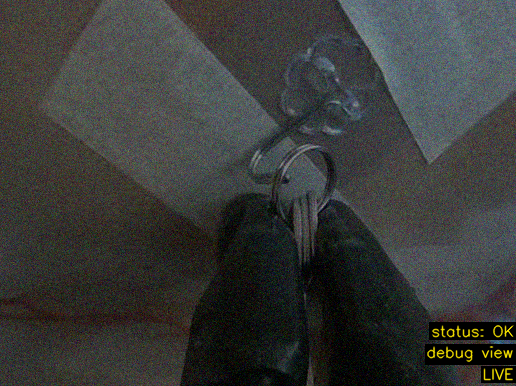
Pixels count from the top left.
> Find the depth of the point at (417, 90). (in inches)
3.9 inches
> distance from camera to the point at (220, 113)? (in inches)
3.6 inches
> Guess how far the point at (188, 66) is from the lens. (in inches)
3.3 inches
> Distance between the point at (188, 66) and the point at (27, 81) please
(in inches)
1.2 inches
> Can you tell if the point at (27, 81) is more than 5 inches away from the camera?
no
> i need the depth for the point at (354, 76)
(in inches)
3.7 inches
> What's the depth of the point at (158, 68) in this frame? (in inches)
3.2 inches
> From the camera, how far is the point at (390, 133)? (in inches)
4.1 inches
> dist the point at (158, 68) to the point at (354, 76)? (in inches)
1.7 inches
